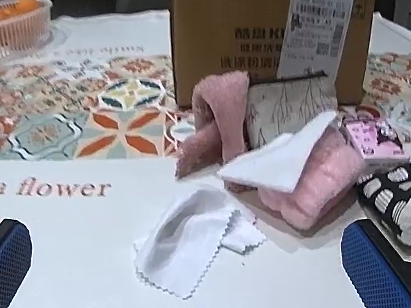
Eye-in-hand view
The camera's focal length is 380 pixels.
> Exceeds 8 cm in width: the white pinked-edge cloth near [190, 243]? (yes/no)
no
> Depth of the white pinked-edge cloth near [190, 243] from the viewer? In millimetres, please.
264 mm
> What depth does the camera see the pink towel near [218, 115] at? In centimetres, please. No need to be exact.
32 cm
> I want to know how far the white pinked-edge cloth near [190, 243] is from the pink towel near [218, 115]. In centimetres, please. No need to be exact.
11 cm
